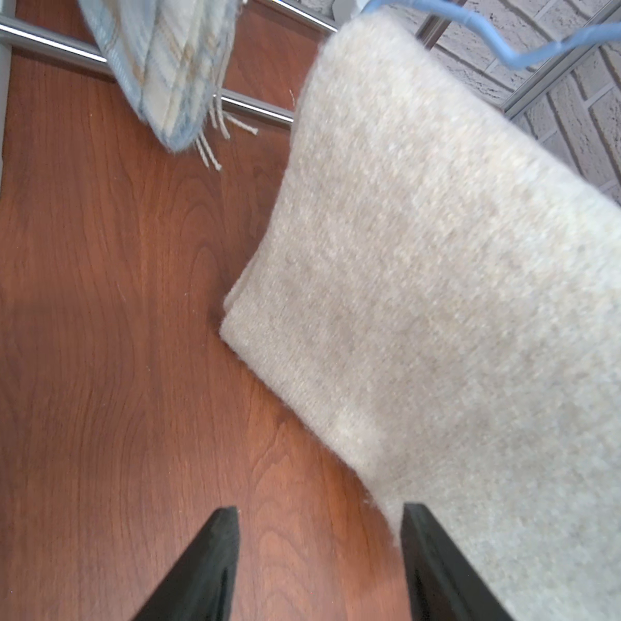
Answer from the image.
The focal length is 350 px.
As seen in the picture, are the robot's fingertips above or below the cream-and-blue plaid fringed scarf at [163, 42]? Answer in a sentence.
In the picture, the robot's fingertips are below the cream-and-blue plaid fringed scarf at [163, 42].
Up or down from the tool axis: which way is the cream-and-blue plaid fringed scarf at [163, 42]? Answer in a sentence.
For pointing at the cream-and-blue plaid fringed scarf at [163, 42], the required vertical shift in gripper coordinates is up.
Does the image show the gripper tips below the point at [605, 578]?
No.
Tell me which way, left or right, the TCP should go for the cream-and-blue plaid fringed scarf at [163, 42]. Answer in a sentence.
For alignment with the cream-and-blue plaid fringed scarf at [163, 42], the direction of travel is left.
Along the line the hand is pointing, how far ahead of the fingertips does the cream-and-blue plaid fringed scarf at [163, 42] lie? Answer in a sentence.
Measured along the approach axis, the fingertips are short of the cream-and-blue plaid fringed scarf at [163, 42] by 178 millimetres.
